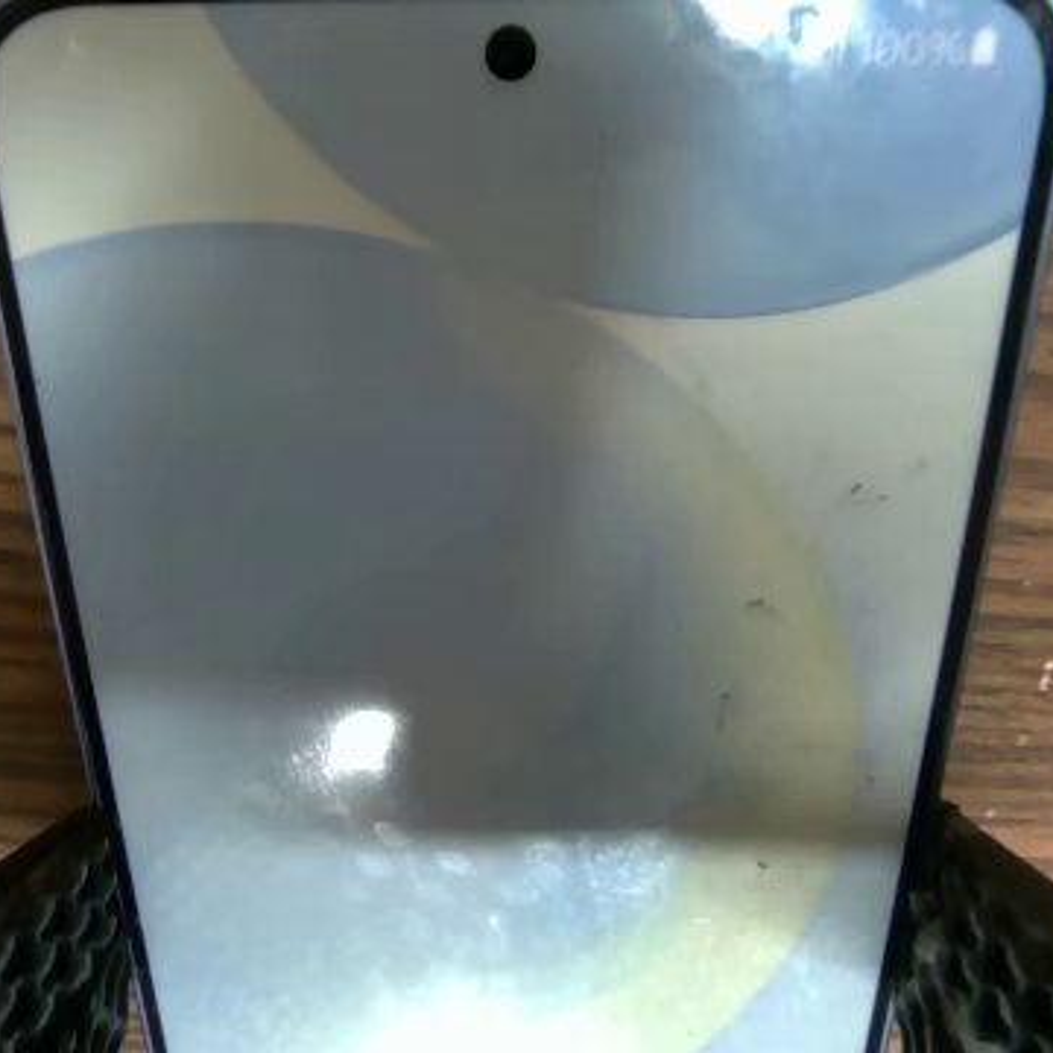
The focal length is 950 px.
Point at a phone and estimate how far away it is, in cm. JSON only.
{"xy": [519, 291], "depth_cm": 6.9}
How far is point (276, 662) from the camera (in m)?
0.079
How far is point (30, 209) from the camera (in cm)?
6.7
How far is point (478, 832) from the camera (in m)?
0.086
